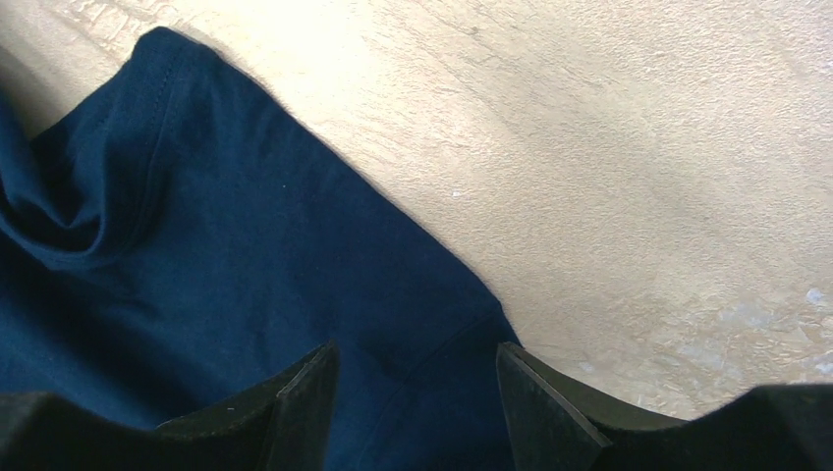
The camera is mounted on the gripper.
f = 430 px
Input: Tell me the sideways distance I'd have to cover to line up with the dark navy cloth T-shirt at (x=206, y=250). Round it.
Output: Just about 0.08 m left.
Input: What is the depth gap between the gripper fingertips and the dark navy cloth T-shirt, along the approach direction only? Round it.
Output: Around 0.04 m to go.
